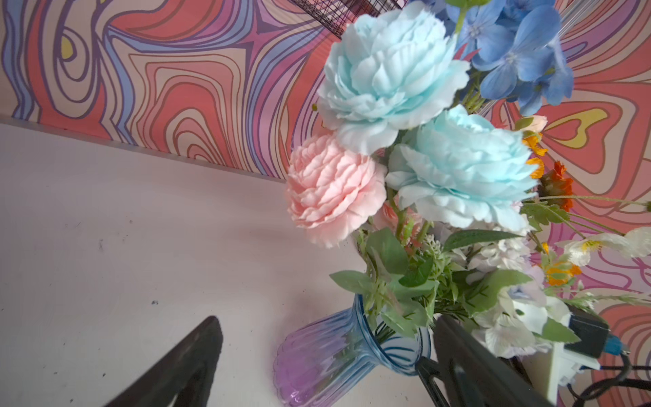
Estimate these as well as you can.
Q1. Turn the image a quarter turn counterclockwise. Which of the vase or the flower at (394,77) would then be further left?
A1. The flower.

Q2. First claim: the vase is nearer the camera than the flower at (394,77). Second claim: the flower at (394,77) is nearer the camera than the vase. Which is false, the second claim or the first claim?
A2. The first claim.

